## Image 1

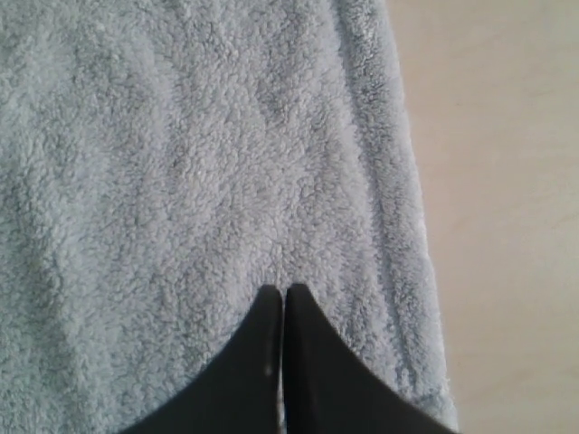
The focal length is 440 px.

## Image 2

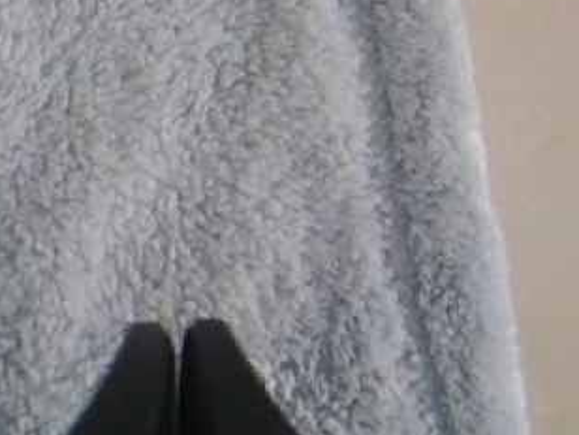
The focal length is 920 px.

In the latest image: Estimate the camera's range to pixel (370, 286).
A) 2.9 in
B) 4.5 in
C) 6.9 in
C)
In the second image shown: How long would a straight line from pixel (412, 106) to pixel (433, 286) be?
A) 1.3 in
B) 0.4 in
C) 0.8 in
A)
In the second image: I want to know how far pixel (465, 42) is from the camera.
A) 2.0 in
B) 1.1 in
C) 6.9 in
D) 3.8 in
C)
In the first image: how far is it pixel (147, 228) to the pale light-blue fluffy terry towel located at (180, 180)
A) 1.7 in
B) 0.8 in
B)
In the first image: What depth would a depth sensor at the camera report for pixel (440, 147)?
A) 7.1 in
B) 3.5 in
A)
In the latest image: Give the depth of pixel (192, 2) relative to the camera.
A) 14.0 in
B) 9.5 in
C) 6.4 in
C)
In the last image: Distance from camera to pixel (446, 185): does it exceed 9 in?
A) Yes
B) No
B)
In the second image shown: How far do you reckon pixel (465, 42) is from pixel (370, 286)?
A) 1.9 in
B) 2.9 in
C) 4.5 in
A)
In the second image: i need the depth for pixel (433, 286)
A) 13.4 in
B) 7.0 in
B)
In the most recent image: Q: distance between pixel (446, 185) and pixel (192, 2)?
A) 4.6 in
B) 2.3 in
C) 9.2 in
B)
